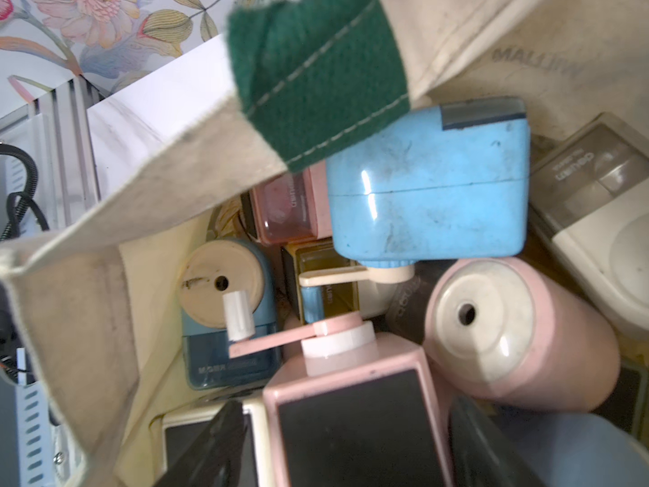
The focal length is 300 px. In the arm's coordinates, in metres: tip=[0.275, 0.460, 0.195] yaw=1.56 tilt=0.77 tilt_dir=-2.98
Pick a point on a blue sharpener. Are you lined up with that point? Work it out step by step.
Blue sharpener: pixel (428, 192)
Where the gripper would land if it went straight down: (342, 423)
Offset right in the picture ≈ 0.033 m
Offset up in the picture ≈ 0.077 m
Picture right, in the arm's axes = (cos(yaw), sin(yaw)) = (cos(1.56), sin(1.56)) = (0.011, 1.000)
Picture up, in the arm's axes = (-sin(yaw), cos(yaw)) = (-1.000, 0.011)
Move = offset right × picture right + offset up × picture up = 0.033 × (0.011, 1.000) + 0.077 × (-1.000, 0.011) = (-0.077, 0.034) m
Goal = tip + move = (0.275, 0.460) + (-0.077, 0.034) = (0.198, 0.494) m
Length of the move = √((-0.077)² + 0.034²) = 0.084 m
Lined up (within 0.02 m)? 0.084 ≥ 0.02, so no
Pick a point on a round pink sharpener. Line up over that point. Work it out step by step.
Round pink sharpener: pixel (516, 337)
Where the gripper would land if it went straight down: (342, 423)
Offset right in the picture ≈ 0.060 m
Offset up in the picture ≈ 0.025 m
Picture right, in the arm's axes = (cos(yaw), sin(yaw)) = (cos(1.56), sin(1.56)) = (0.011, 1.000)
Picture up, in the arm's axes = (-sin(yaw), cos(yaw)) = (-1.000, 0.011)
Move = offset right × picture right + offset up × picture up = 0.060 × (0.011, 1.000) + 0.025 × (-1.000, 0.011) = (-0.024, 0.060) m
Goal = tip + move = (0.275, 0.460) + (-0.024, 0.060) = (0.251, 0.520) m
Length of the move = √((-0.024)² + 0.060²) = 0.065 m
Lined up before moving (within 0.02 m)? 0.065 ≥ 0.02, so no
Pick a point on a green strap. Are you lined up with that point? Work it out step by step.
Green strap: pixel (316, 75)
Where the gripper would land if it went straight down: (342, 423)
Offset right in the picture ≈ 0.002 m
Offset up in the picture ≈ 0.074 m
Picture right, in the arm's axes = (cos(yaw), sin(yaw)) = (cos(1.56), sin(1.56)) = (0.011, 1.000)
Picture up, in the arm's axes = (-sin(yaw), cos(yaw)) = (-1.000, 0.011)
Move = offset right × picture right + offset up × picture up = 0.002 × (0.011, 1.000) + 0.074 × (-1.000, 0.011) = (-0.074, 0.003) m
Goal = tip + move = (0.275, 0.460) + (-0.074, 0.003) = (0.201, 0.463) m
Length of the move = √((-0.074)² + 0.003²) = 0.074 m
Lined up (within 0.02 m)? 0.074 ≥ 0.02, so no
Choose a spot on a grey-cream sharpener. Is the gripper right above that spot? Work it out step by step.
Grey-cream sharpener: pixel (647, 235)
Where the gripper would land if it went straight down: (342, 423)
Offset right in the picture ≈ 0.104 m
Offset up in the picture ≈ 0.056 m
Picture right, in the arm's axes = (cos(yaw), sin(yaw)) = (cos(1.56), sin(1.56)) = (0.011, 1.000)
Picture up, in the arm's axes = (-sin(yaw), cos(yaw)) = (-1.000, 0.011)
Move = offset right × picture right + offset up × picture up = 0.104 × (0.011, 1.000) + 0.056 × (-1.000, 0.011) = (-0.055, 0.105) m
Goal = tip + move = (0.275, 0.460) + (-0.055, 0.105) = (0.220, 0.565) m
Length of the move = √((-0.055)² + 0.105²) = 0.119 m
Lined up (within 0.02 m)? 0.119 ≥ 0.02, so no
